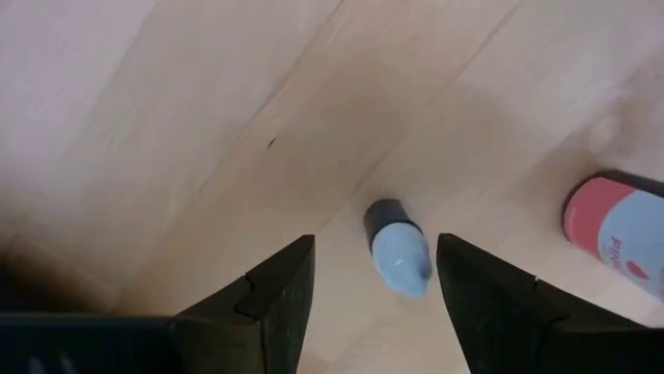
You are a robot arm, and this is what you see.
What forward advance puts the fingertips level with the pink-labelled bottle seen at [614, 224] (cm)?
0.8 cm
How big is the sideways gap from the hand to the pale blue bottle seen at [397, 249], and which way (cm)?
1.0 cm to the right
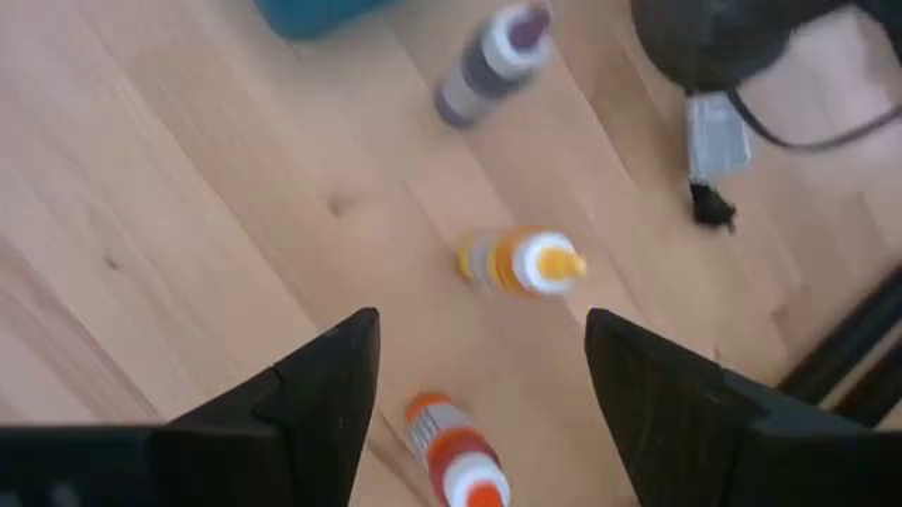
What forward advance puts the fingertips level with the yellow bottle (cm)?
10.2 cm
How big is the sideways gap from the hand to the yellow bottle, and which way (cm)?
2.2 cm to the right
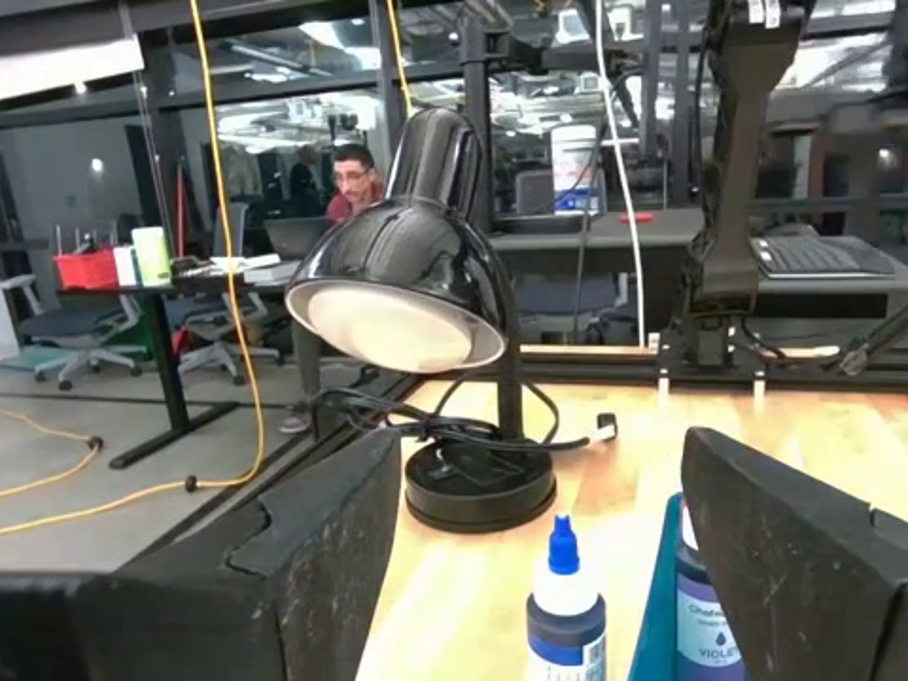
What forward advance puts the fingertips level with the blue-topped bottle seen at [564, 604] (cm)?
10.8 cm
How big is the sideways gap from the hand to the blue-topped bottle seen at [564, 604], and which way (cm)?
2.0 cm to the right
